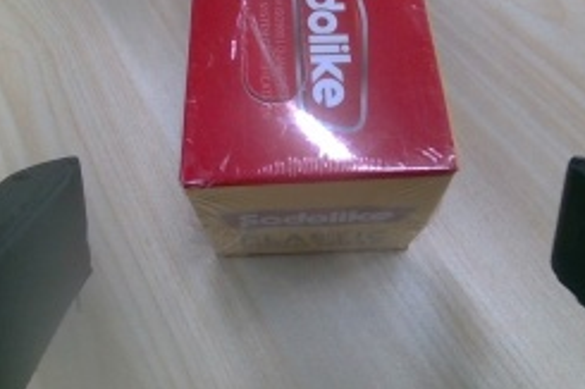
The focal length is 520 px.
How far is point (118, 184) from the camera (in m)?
0.149
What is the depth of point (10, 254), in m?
0.066
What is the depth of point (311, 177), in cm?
9.3
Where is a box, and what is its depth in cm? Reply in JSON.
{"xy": [318, 144], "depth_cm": 9.5}
